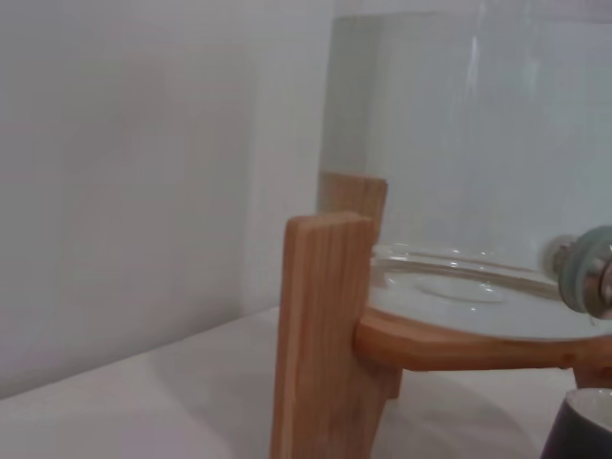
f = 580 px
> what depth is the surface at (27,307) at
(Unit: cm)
36.2 centimeters
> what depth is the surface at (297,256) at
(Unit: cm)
20.5 centimeters
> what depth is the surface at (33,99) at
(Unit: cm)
33.2 centimeters
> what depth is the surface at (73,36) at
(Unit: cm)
33.9 centimeters
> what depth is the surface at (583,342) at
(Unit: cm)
23.5 centimeters
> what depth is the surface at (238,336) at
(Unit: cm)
45.6 centimeters
